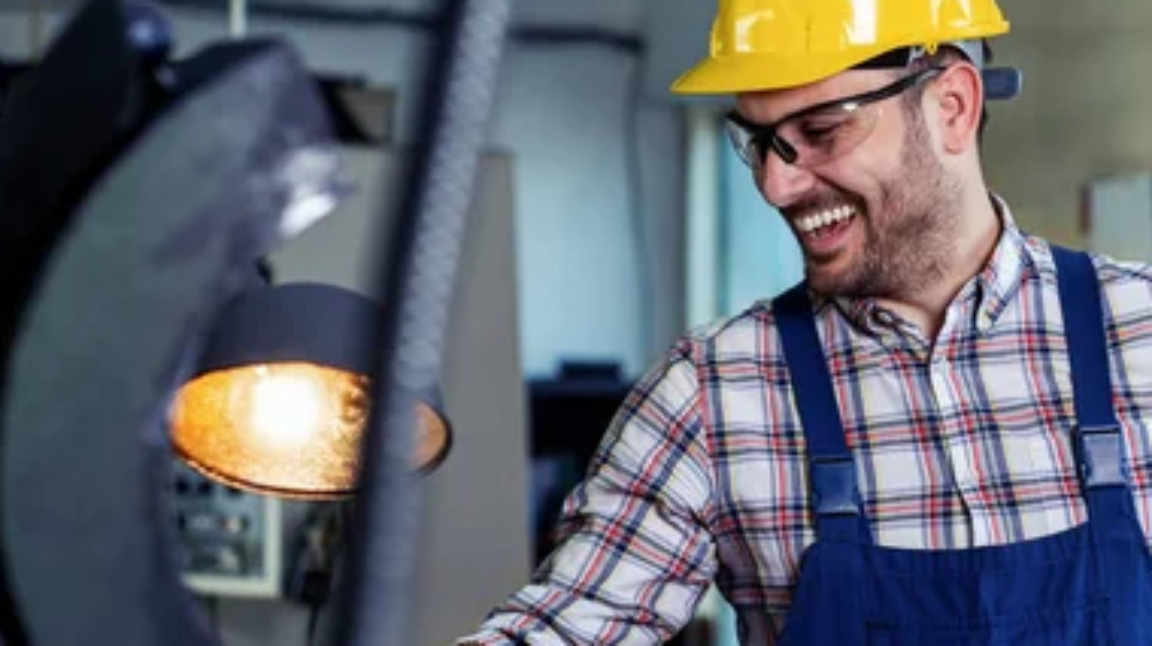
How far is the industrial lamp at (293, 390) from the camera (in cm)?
112.6
